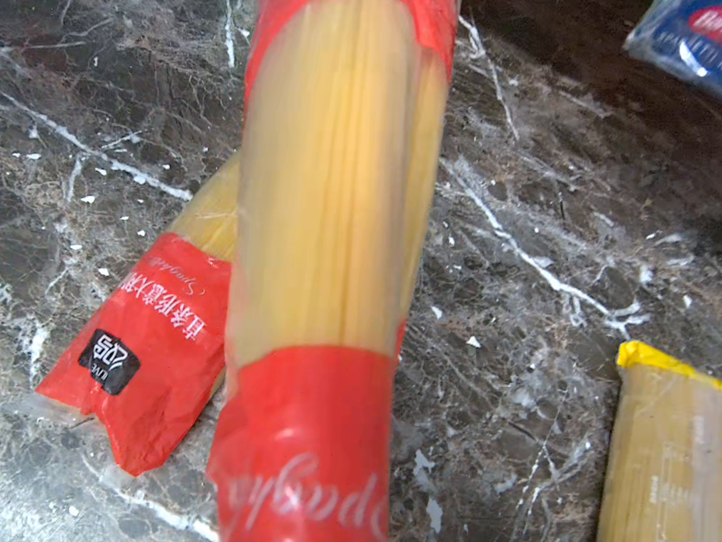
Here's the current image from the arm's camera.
| the spot at pixel (11, 388) z distance from camera | 20.0 cm |
| additional distance the spot at pixel (33, 106) beyond the spot at pixel (194, 252) | 6.0 cm |
| greater camera distance (the spot at pixel (226, 212), the spot at pixel (250, 463)) | The spot at pixel (226, 212) |
